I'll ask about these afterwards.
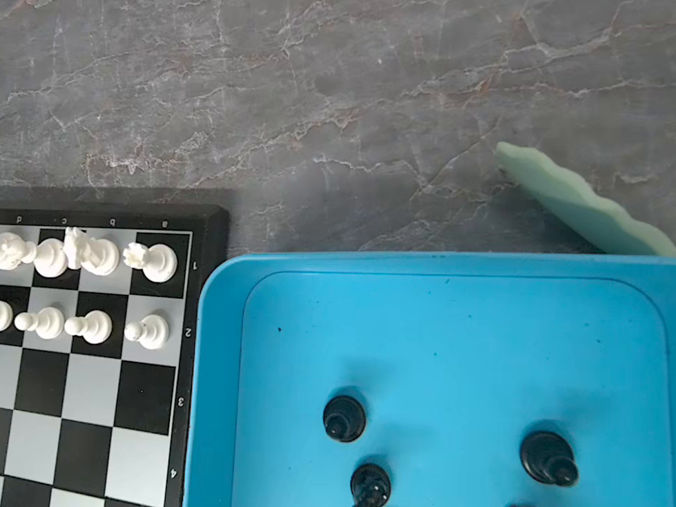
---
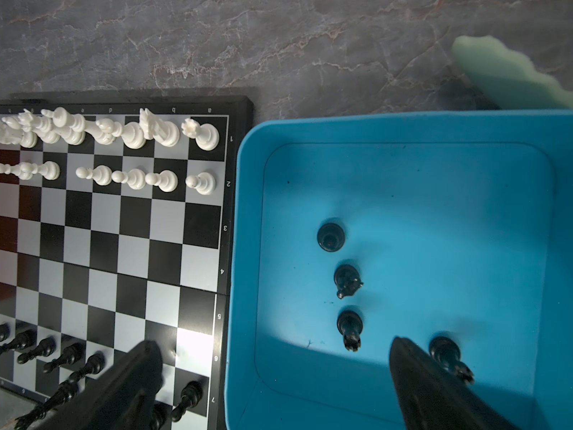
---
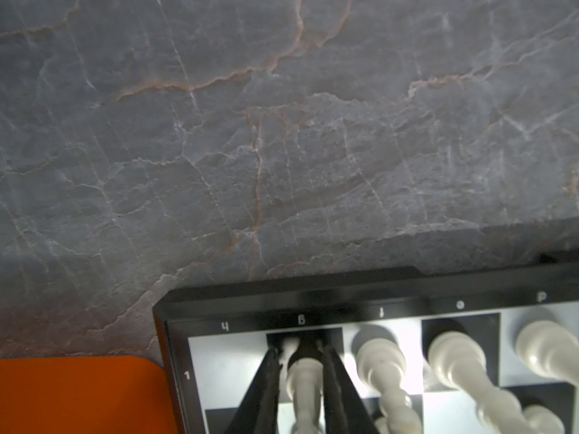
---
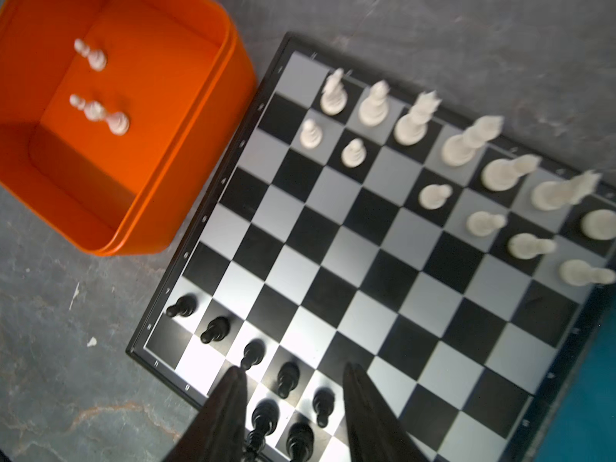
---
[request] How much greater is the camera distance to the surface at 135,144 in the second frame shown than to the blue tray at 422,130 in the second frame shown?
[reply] About 4.9 centimeters further away.
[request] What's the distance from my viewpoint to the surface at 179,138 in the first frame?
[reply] About 25.8 centimeters from the camera.
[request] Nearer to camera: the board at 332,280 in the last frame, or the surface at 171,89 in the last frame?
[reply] I'd say the board at 332,280 in the last frame.
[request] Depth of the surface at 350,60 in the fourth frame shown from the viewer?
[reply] 21.7 centimeters or so.
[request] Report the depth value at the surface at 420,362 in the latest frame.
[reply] That's 18.5 centimeters.
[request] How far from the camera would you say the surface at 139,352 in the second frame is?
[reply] 8.1 centimeters or so.
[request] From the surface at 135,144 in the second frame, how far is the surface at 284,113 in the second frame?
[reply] ~12.1 centimeters
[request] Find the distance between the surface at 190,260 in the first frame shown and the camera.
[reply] About 22.6 centimeters from the camera.
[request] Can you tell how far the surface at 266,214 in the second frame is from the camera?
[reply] About 18.8 centimeters from the camera.
